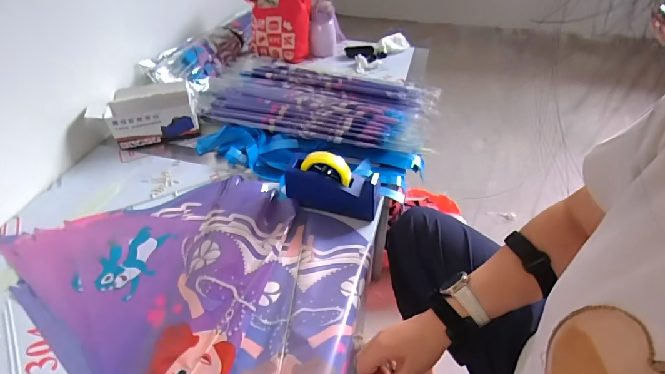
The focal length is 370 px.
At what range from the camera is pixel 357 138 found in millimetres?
933

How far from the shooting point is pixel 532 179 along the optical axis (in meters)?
1.470

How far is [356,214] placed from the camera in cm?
79.6

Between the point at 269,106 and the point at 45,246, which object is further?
the point at 269,106

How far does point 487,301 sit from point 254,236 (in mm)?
453

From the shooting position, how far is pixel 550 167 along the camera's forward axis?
4.803ft

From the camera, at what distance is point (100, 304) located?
2.216ft

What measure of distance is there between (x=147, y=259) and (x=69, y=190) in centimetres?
35.5

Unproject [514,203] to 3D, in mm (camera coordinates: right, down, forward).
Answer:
(719, 66, 1451)

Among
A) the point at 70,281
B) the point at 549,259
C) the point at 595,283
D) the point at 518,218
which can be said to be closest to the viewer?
the point at 595,283

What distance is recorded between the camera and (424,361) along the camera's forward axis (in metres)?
0.445

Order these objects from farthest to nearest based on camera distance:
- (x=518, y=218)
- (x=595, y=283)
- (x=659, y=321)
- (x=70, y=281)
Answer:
(x=518, y=218)
(x=70, y=281)
(x=595, y=283)
(x=659, y=321)

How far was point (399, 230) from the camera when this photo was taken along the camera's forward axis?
2.285 feet

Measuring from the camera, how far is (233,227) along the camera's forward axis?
2.504 feet

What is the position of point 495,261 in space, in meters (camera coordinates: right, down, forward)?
(0.202, 0.092, 0.454)

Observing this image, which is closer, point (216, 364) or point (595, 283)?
point (595, 283)

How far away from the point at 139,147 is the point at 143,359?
622 mm

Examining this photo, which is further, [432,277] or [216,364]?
[432,277]

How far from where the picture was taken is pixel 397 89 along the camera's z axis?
113.3cm

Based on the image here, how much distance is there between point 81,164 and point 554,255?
1.072m

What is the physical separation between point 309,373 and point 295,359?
0.038 m

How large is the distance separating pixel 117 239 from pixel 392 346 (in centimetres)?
62.2

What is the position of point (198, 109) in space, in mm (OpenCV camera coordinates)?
(-389, -226, 1065)
